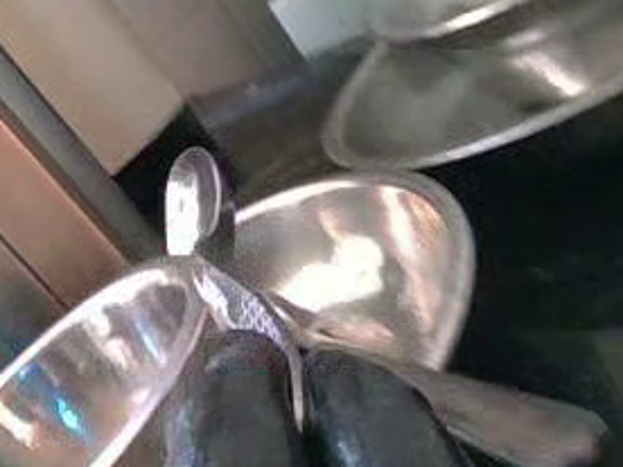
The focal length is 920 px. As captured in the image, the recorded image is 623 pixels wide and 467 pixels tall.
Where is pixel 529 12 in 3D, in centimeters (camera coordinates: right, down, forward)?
(5.6, -5.7, 25.0)

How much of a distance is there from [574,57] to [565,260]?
2.62 inches

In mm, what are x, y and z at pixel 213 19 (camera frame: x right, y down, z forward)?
(-78, -167, 723)

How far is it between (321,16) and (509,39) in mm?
385

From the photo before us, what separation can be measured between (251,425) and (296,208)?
203mm

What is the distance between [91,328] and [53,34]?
0.829 feet

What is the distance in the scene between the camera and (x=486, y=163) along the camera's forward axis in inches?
9.67

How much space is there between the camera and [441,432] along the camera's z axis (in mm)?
75

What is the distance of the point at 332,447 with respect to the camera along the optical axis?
7.5 cm

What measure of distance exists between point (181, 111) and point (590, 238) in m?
0.348

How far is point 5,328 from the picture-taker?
14.67 inches

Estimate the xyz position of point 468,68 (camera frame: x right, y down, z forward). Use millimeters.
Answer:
(47, -49, 288)

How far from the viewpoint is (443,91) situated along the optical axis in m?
0.311

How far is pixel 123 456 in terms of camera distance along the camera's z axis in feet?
0.621

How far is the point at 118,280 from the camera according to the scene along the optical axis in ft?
0.894

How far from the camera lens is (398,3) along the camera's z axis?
32.4 cm

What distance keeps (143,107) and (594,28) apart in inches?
12.04

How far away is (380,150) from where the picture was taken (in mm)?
299
